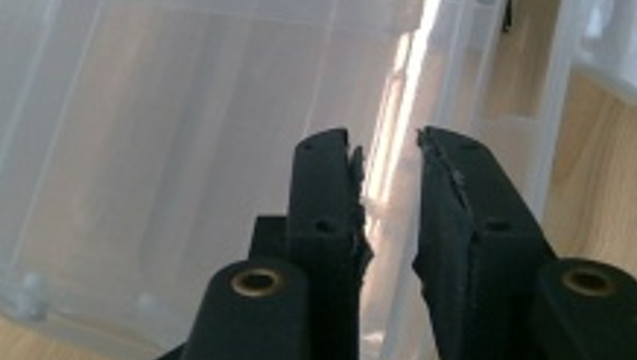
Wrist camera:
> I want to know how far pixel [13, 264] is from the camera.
Maybe 28.3 cm.
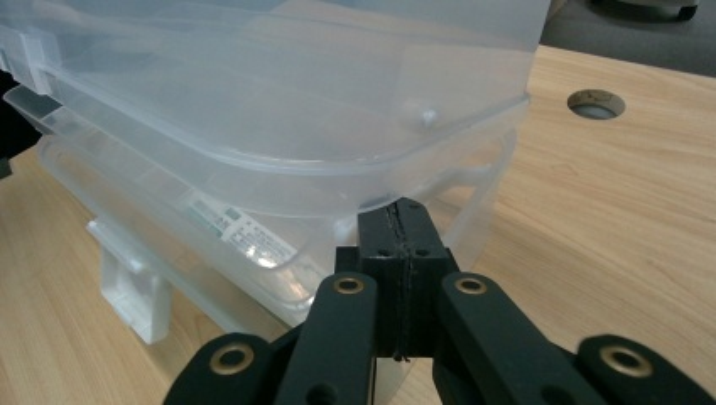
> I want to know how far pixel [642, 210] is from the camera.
Maybe 27.1 cm.
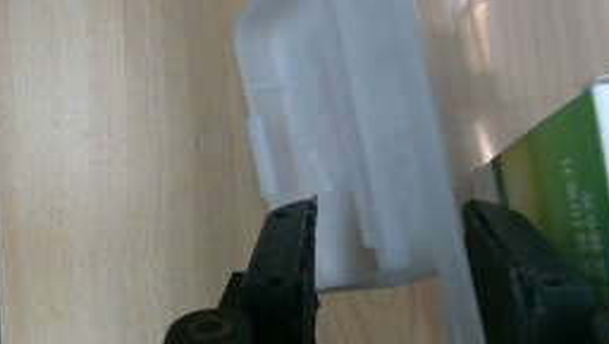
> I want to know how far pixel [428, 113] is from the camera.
Maybe 7.6 cm.
